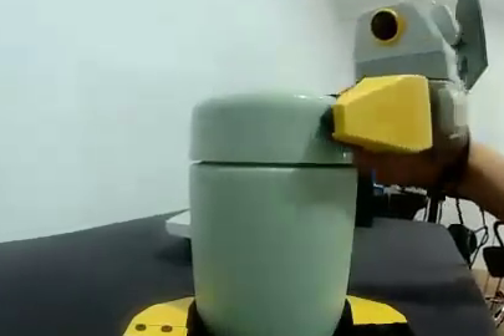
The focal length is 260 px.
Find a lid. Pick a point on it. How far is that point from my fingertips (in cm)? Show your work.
Where the fingertips would meet: pixel (256, 285), depth ≈ 12.4 cm
Lid: pixel (252, 127), depth ≈ 7.2 cm
Ahead = object depth − fingertip depth = 7.2 − 12.4 = -5.2 cm
Right of the fingertips ≈ 0.0 cm
Down from the fingertips ≈ -6.6 cm
Total distance = √(ahead² + right² + down²) = √((-5.2)² + 0.0² + (-6.6)²) = 8.4 cm
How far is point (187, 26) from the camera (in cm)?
66.8
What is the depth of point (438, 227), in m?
0.54
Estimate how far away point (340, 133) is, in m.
0.06
